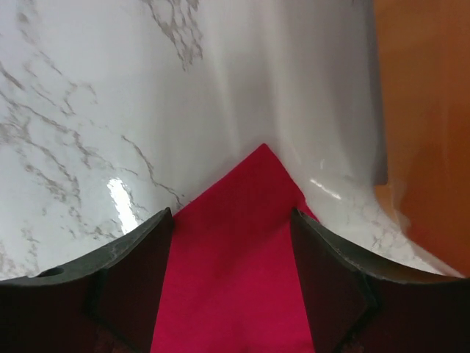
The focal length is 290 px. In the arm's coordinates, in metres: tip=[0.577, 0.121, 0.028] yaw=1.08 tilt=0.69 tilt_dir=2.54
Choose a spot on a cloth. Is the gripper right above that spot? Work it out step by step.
Cloth: pixel (232, 294)
Where the gripper would land: (229, 214)
Error right in the picture ~ 0.001 m
Error up in the picture ~ -0.049 m
Picture right, in the arm's axes = (cos(yaw), sin(yaw)) = (cos(1.08), sin(1.08)) = (0.471, 0.882)
Picture up, in the arm's axes = (-sin(yaw), cos(yaw)) = (-0.882, 0.471)
Move = error right * picture right + error up * picture up = 0.001 * (0.471, 0.882) + (-0.049) * (-0.882, 0.471) = (0.044, -0.022) m
Target = tip + move = (0.577, 0.121) + (0.044, -0.022) = (0.621, 0.099) m
Distance to move = sqrt(0.044**2 + (-0.022)**2) = 0.049 m
Lined up (within 0.02 m)? 0.049 >= 0.02, so no
